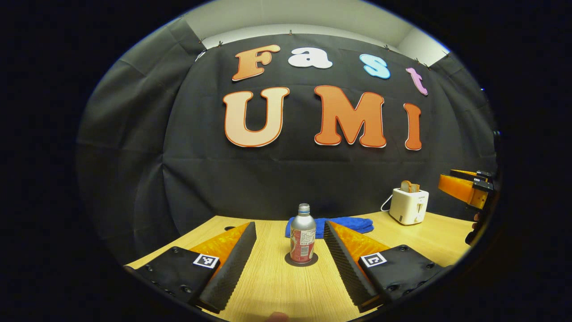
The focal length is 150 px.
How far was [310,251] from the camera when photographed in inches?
9.91

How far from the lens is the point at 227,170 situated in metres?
0.52

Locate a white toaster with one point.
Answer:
[409,205]

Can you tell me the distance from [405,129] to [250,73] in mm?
793

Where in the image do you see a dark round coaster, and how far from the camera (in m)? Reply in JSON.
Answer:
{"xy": [303, 264], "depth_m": 0.252}

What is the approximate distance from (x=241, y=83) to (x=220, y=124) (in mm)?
230

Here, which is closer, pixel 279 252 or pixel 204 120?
pixel 279 252

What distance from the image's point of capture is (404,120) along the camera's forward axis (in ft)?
1.58

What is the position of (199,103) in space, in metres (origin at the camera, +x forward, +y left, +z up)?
(0.517, 0.394, 0.318)

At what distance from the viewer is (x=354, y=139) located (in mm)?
487

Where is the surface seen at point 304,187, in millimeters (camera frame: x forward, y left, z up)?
(517, -71, -97)

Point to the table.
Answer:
[277,286]

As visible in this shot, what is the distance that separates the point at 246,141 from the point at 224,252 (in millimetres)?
467

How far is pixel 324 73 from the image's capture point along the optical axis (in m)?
0.48

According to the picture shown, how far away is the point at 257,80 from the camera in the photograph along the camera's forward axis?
511mm

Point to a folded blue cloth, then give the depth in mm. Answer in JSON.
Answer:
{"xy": [346, 222], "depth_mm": 427}

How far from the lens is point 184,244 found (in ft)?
0.88

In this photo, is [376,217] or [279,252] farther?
[376,217]

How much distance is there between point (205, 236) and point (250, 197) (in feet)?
0.80

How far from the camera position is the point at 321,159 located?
50.2 cm

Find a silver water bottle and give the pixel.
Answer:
(303,239)
